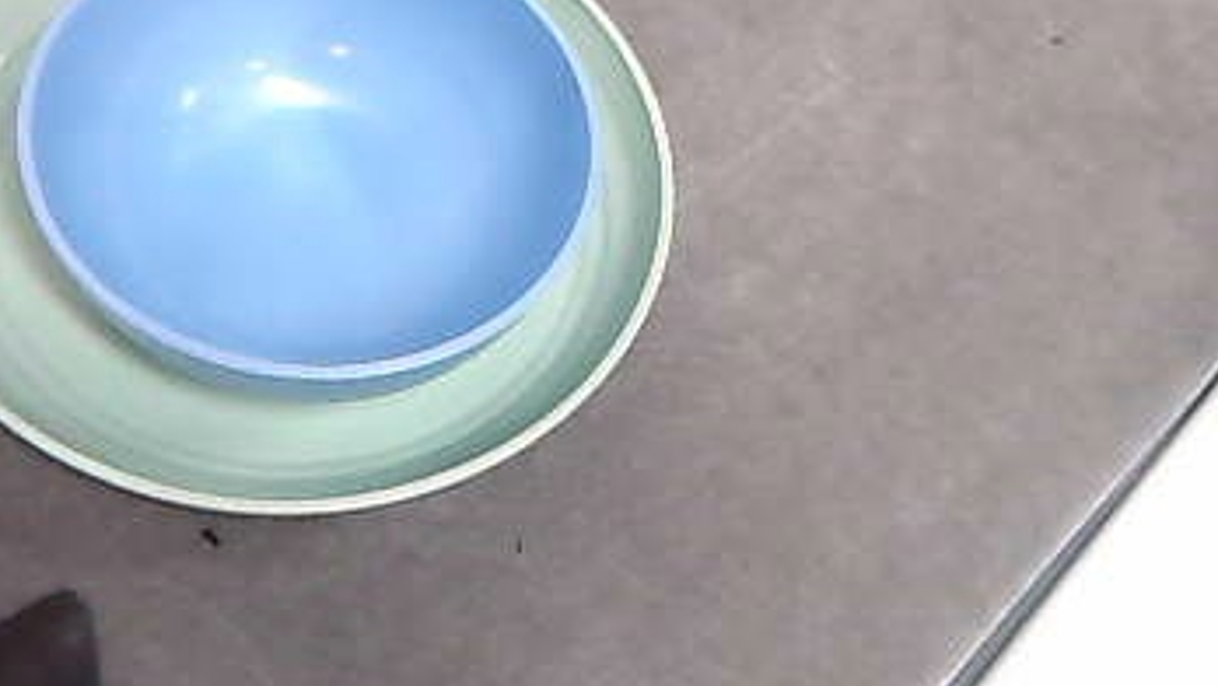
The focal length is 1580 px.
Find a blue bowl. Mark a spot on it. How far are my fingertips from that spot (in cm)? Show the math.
Where the fingertips would meet: at (704, 628), depth: about 12.3 cm
Blue bowl: at (309, 138), depth: about 44.0 cm
Ahead = object depth - fingertip depth = 44.0 - 12.3 = 31.7 cm
Right of the fingertips: about -10.7 cm
Down from the fingertips: about -6.0 cm
Total distance = sqrt(ahead^2 + right^2 + down^2) = sqrt(31.7^2 + (-10.7)^2 + (-6.0)^2) = 34.0 cm
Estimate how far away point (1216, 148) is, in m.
0.523
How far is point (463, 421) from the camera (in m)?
0.397
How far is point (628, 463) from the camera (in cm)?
42.1
